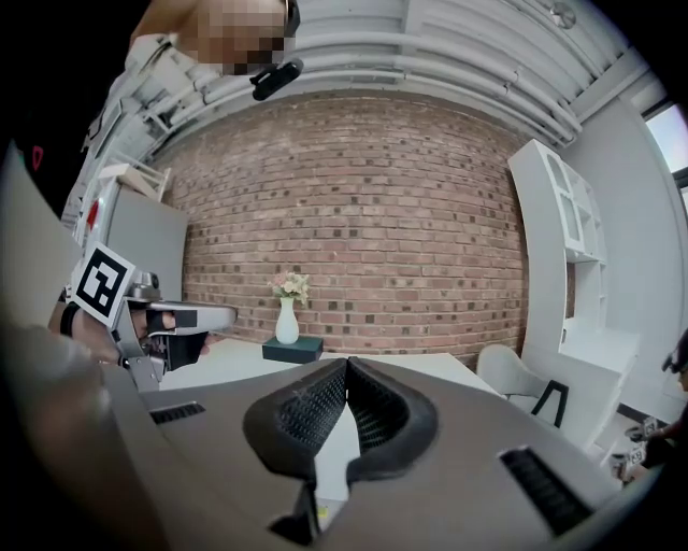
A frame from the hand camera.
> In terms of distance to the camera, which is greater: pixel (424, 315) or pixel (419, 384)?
pixel (424, 315)
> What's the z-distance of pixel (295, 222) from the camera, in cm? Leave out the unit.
83.0
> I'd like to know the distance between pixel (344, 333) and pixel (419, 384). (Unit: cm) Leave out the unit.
75.9
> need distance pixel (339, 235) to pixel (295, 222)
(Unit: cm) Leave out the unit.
25.4
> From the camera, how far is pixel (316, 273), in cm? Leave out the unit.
81.0
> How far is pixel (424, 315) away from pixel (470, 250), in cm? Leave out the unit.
45.3
